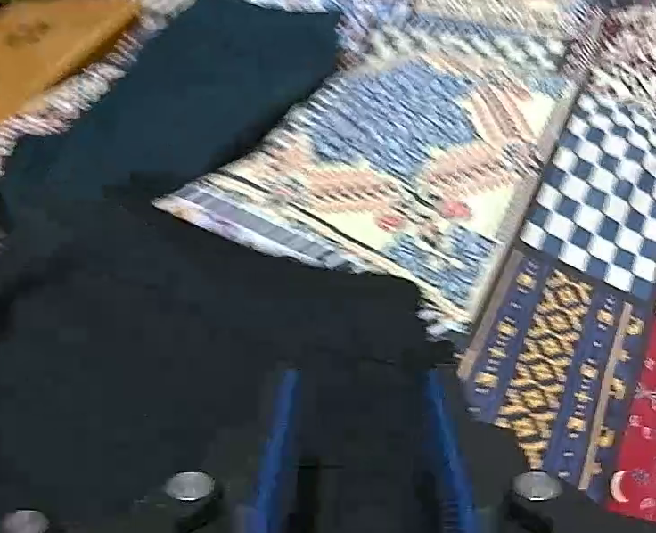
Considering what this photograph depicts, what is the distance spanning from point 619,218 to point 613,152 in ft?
0.155

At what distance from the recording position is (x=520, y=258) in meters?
0.297

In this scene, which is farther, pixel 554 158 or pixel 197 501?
pixel 554 158

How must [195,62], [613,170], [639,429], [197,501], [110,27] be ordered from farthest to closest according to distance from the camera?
1. [110,27]
2. [195,62]
3. [613,170]
4. [639,429]
5. [197,501]

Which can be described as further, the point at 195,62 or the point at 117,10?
the point at 117,10

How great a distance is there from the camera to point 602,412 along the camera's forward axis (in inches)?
9.51

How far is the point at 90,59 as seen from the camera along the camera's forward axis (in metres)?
0.670

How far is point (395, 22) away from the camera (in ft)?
1.732

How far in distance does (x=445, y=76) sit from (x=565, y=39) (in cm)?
18.4

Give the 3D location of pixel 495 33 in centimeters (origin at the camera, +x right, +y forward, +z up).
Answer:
(16.1, 48.5, 22.6)

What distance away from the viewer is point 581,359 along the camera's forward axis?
0.262m

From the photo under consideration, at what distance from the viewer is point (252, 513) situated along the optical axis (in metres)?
0.069

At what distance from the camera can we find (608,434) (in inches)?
9.22

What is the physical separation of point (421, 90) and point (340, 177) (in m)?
0.096

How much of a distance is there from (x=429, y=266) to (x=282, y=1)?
432 millimetres

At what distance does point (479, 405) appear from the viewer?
0.236 metres

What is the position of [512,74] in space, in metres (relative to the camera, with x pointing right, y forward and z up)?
(0.134, 0.370, 0.140)
